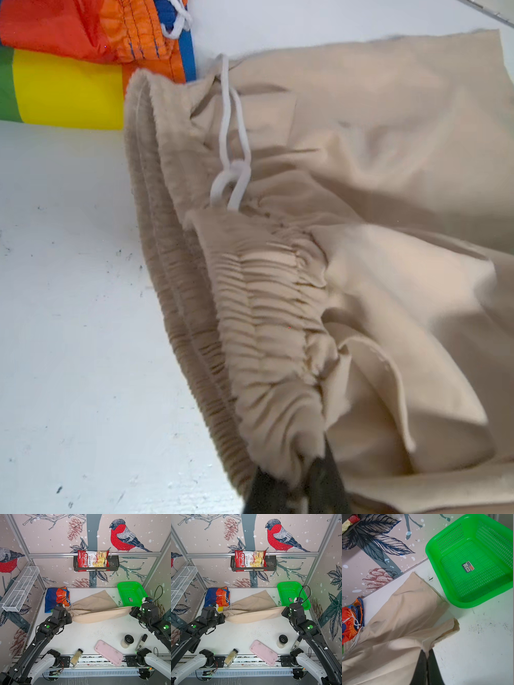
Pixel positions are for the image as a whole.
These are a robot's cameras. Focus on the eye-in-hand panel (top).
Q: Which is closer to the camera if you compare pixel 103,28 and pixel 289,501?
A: pixel 289,501
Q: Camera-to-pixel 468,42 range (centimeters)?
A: 43.3
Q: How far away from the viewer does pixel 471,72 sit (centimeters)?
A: 42.2
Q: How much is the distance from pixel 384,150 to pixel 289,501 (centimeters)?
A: 33.5
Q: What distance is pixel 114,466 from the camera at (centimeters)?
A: 25.3
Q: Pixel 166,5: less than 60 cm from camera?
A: yes
